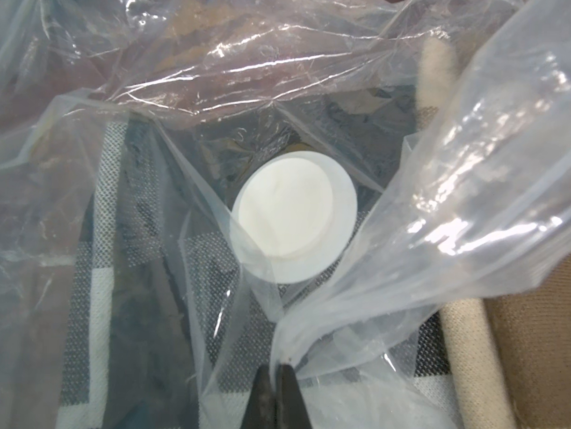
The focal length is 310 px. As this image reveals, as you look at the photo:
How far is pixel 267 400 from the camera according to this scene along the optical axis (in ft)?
0.262

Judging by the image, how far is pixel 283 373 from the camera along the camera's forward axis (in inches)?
3.50

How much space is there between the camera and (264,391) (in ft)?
0.270

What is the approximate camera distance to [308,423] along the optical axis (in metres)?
0.073

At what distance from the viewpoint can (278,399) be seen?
0.263 ft

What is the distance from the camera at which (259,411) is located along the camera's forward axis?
76mm

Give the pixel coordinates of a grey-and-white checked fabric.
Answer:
(117,406)

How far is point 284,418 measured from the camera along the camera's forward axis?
0.244 ft
